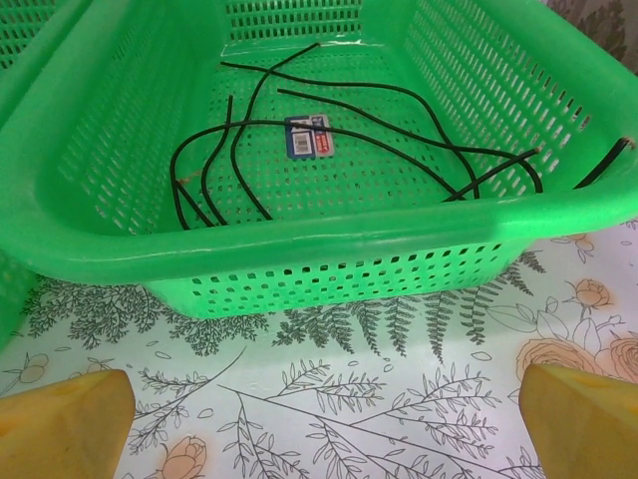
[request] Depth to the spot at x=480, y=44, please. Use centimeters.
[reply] 25.9
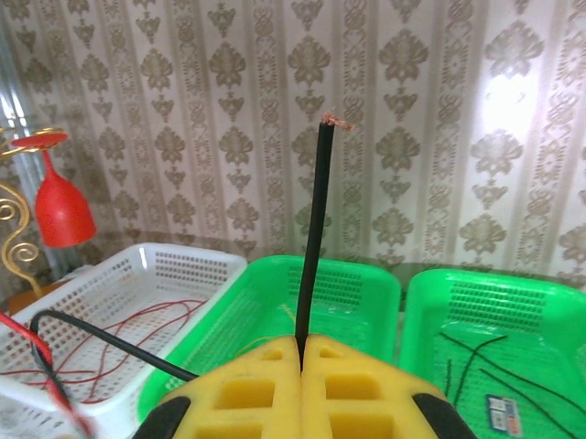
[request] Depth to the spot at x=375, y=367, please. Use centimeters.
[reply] 7.3
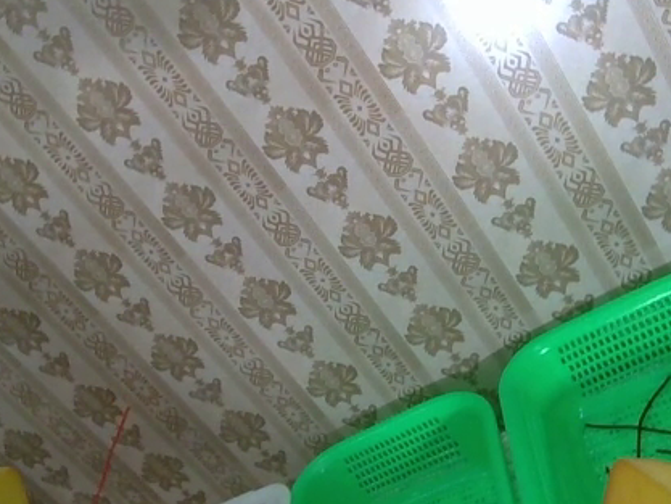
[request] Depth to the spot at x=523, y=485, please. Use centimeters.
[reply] 54.9
